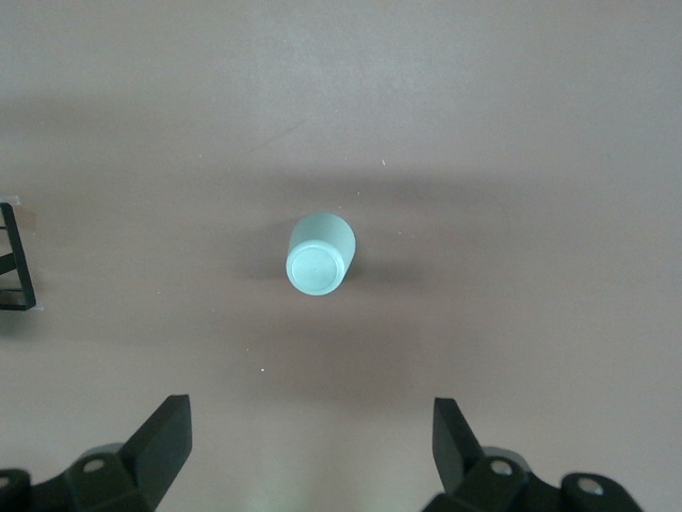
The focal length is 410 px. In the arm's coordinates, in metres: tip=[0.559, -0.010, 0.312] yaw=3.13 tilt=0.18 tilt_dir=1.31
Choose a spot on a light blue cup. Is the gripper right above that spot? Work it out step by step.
Light blue cup: pixel (323, 239)
Going straight down, the gripper lands at: (341, 244)
Gap right in the image ~ -0.017 m
Gap up in the image ~ 0.008 m
Image right, in the arm's axes = (cos(yaw), sin(yaw)) = (cos(3.13), sin(3.13)) = (-1.000, 0.012)
Image up, in the arm's axes = (-sin(yaw), cos(yaw)) = (-0.012, -1.000)
Move = gap right * image right + gap up * image up = -0.017 * (-1.000, 0.012) + 0.008 * (-0.012, -1.000) = (0.017, -0.008) m
New position = tip + move = (0.559, -0.010) + (0.017, -0.008) = (0.576, -0.018) m
Distance to move = sqrt(0.017**2 + (-0.008)**2) = 0.019 m
Lined up (within 0.02 m)? 0.019 < 0.02, so yes
